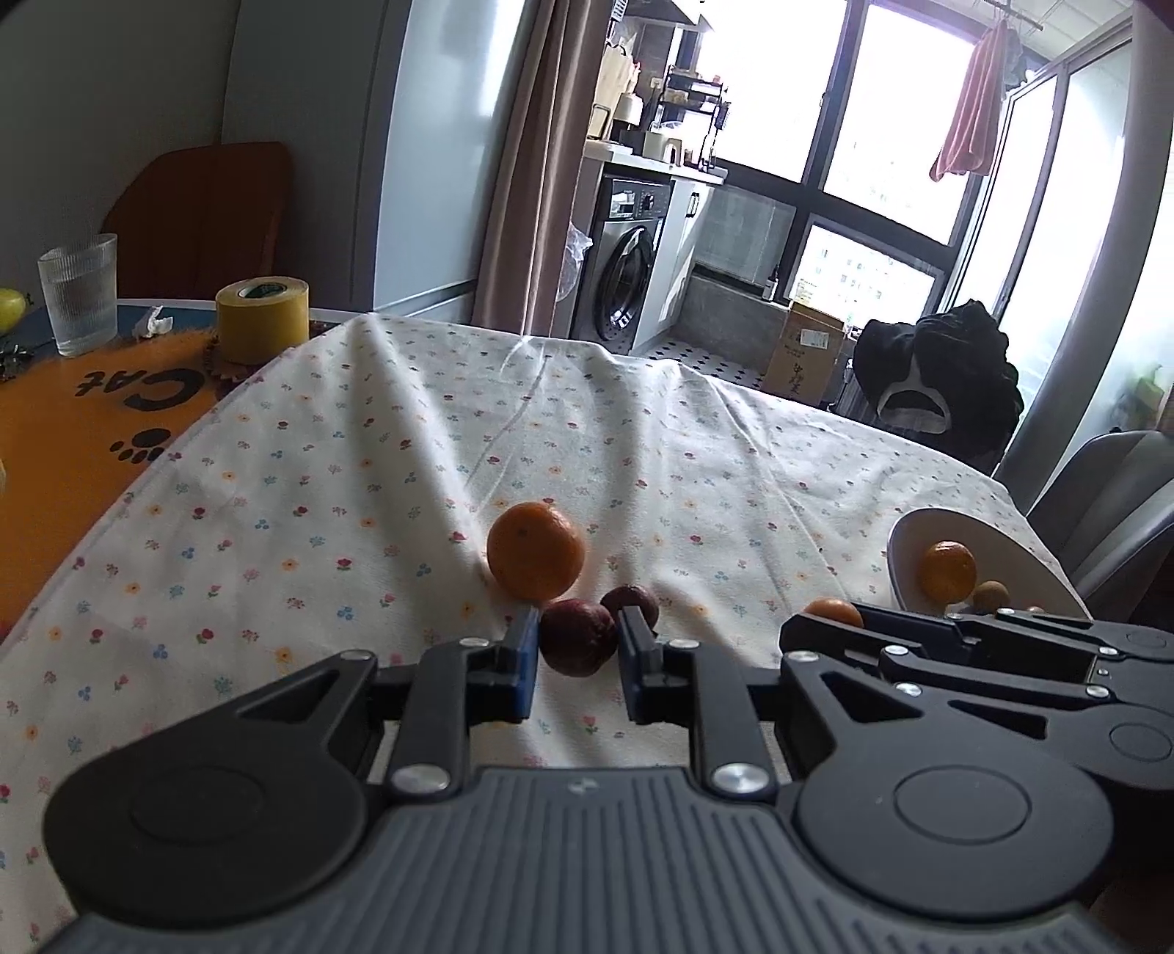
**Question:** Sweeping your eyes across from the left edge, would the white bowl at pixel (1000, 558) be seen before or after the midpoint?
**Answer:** after

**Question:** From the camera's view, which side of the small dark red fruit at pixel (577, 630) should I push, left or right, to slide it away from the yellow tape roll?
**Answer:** left

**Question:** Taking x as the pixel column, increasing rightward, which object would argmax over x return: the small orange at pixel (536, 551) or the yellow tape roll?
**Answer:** the small orange

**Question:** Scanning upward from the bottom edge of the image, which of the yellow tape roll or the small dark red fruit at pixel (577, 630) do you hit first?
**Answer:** the small dark red fruit

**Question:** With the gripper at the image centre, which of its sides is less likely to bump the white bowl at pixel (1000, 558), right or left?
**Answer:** left

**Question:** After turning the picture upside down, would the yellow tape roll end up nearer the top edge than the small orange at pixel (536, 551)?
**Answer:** no

